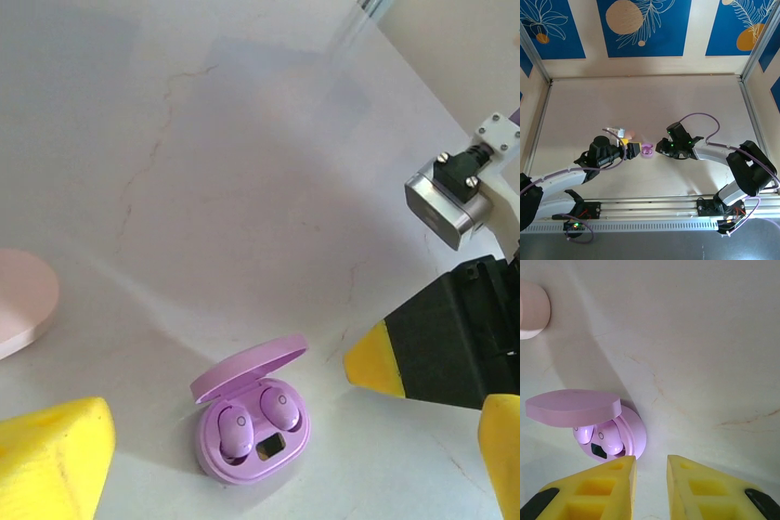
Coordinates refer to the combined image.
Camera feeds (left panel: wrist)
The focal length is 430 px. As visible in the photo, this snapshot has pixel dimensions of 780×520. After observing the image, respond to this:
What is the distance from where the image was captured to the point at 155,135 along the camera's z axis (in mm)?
298

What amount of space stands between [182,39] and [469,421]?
1.277ft

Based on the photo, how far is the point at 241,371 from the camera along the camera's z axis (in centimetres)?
17.6

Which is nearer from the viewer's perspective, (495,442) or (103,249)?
(495,442)

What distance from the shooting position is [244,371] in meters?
0.176

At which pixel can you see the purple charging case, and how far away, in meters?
(256, 421), 0.200 meters

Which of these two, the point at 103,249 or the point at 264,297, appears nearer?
the point at 103,249

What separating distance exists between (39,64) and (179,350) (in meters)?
0.210

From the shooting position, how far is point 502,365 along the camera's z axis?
170 millimetres

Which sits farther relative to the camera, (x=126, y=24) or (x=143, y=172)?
(x=126, y=24)

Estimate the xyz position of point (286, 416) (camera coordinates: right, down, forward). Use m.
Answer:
(0.013, 0.075, 0.204)

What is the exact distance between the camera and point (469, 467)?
0.878 feet

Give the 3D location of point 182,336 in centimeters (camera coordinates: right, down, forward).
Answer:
(-4.0, 4.0, 22.6)

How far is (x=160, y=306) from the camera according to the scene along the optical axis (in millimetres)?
229

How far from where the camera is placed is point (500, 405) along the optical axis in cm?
8.3

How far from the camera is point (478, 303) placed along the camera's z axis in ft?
0.595

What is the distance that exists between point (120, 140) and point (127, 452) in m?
0.189

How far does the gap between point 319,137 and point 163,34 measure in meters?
0.163
